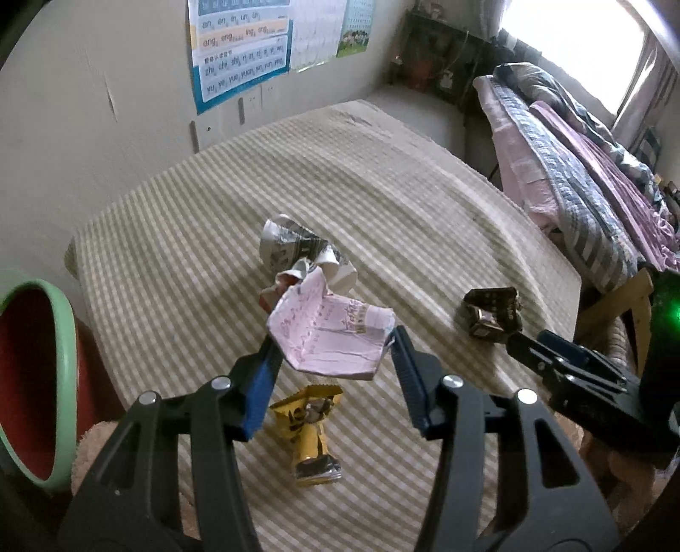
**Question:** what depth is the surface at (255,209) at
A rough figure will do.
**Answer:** Approx. 26cm.

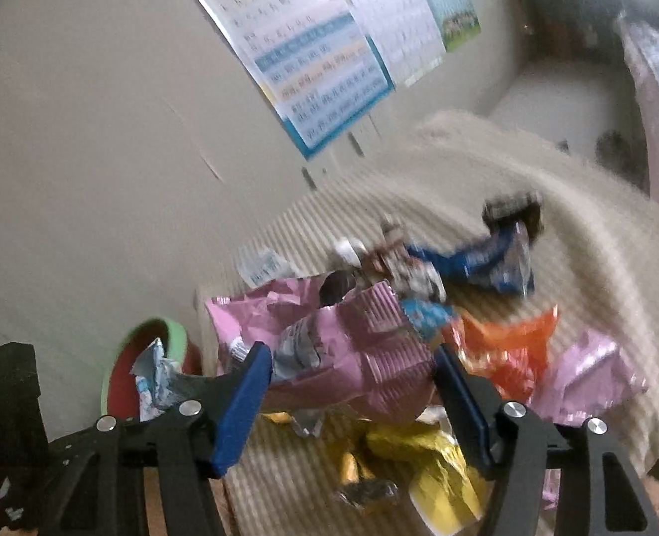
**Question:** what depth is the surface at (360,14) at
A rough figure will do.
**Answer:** Approx. 65cm.

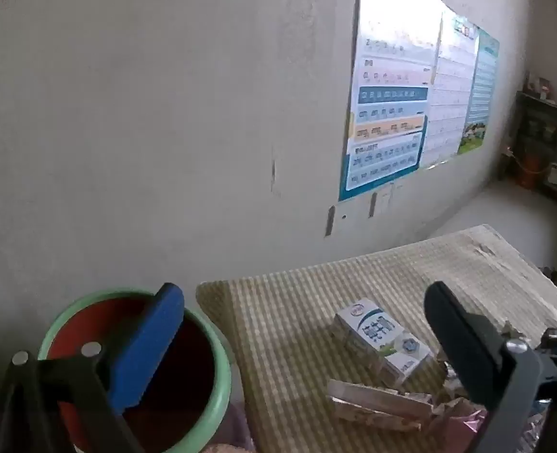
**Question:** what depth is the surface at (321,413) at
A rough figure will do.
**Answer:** Approx. 26cm.

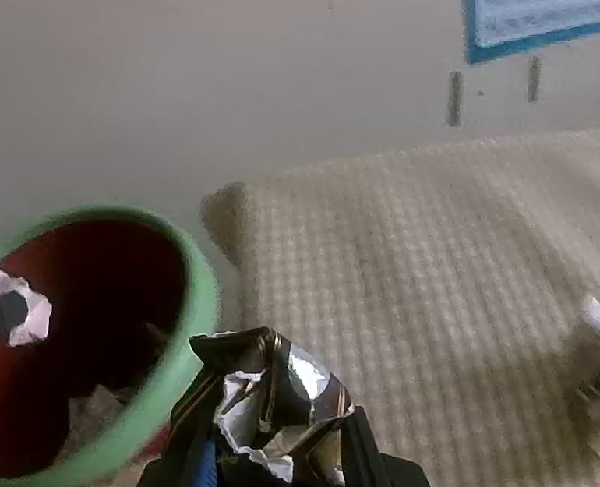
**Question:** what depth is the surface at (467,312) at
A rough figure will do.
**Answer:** Approx. 28cm.

